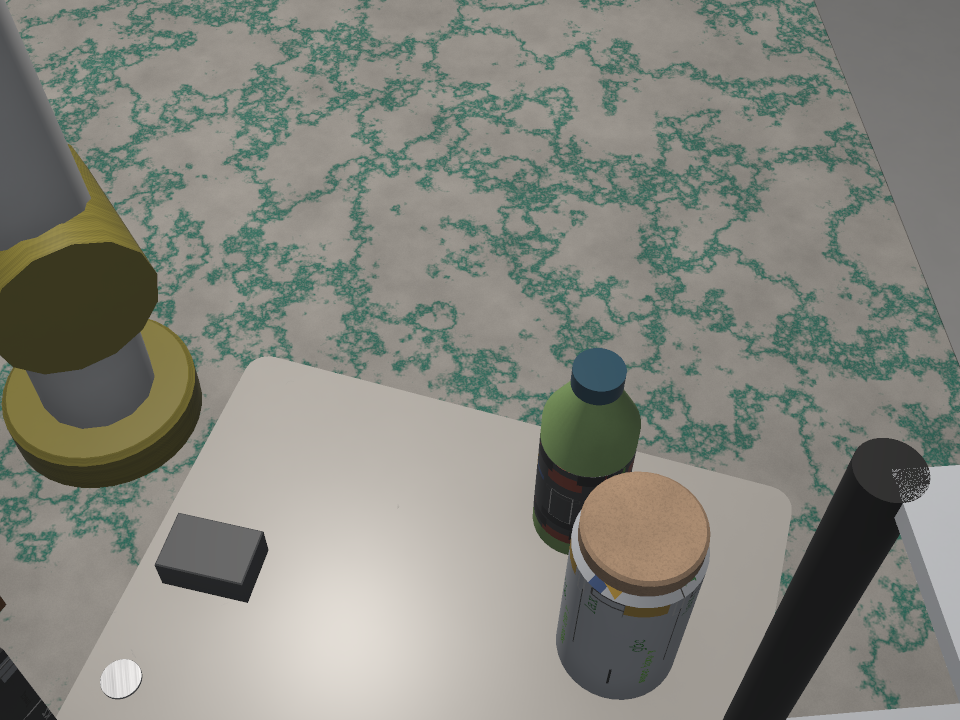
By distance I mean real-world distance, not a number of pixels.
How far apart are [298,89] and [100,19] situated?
21.8cm

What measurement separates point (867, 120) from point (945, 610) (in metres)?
1.797

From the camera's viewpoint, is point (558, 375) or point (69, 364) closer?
point (69, 364)

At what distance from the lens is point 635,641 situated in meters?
0.615

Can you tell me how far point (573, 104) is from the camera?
1.018m

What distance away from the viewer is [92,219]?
0.643m

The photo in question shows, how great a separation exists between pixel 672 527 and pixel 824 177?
484mm

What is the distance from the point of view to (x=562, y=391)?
66.1 centimetres

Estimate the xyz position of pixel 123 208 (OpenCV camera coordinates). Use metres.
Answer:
(-0.288, -0.122, 0.933)

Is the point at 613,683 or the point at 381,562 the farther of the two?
the point at 381,562

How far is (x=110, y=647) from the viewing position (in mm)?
703

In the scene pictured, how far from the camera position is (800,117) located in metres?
1.011

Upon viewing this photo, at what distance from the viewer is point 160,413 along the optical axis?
30.28 inches

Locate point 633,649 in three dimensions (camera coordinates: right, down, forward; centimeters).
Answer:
(8.3, 15.6, 62.4)

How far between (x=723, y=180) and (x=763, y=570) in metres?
0.361

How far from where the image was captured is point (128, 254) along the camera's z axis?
648 millimetres

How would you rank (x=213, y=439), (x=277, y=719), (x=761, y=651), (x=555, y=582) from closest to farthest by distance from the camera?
(x=761, y=651)
(x=277, y=719)
(x=555, y=582)
(x=213, y=439)
